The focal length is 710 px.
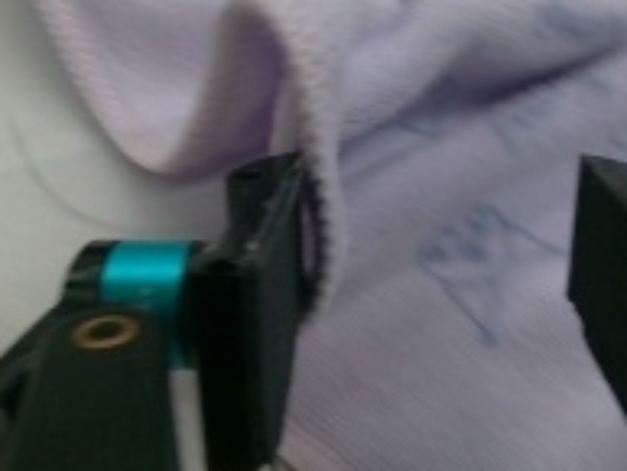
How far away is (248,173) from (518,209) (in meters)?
0.056

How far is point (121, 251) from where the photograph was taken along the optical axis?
0.276 feet

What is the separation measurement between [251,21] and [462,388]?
6.6cm

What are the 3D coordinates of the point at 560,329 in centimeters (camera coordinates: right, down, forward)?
(4.0, 1.5, 11.3)

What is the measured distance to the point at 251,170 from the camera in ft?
0.315

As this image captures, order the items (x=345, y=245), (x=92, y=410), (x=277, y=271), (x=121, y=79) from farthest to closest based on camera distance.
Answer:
1. (x=121, y=79)
2. (x=345, y=245)
3. (x=277, y=271)
4. (x=92, y=410)

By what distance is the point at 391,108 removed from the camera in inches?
5.02

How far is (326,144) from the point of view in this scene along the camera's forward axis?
10.4 cm

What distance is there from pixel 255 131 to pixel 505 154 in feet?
0.156

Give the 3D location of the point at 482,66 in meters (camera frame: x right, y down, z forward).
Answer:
(0.035, -0.034, 0.140)

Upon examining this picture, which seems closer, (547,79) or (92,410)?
(92,410)

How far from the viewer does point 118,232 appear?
134 mm

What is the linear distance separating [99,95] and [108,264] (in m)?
0.065

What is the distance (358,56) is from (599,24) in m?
0.067

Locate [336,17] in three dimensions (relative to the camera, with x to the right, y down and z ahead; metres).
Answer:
(0.004, -0.036, 0.115)

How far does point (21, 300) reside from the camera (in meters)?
0.125

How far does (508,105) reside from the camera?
142 mm

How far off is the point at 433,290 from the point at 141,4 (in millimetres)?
84

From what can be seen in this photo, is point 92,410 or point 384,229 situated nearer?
point 92,410

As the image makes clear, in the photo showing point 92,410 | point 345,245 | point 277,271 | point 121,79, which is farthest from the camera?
point 121,79

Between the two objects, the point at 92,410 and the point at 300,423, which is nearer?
the point at 92,410

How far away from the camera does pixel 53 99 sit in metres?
0.146

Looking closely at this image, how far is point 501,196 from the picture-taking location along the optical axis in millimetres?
128
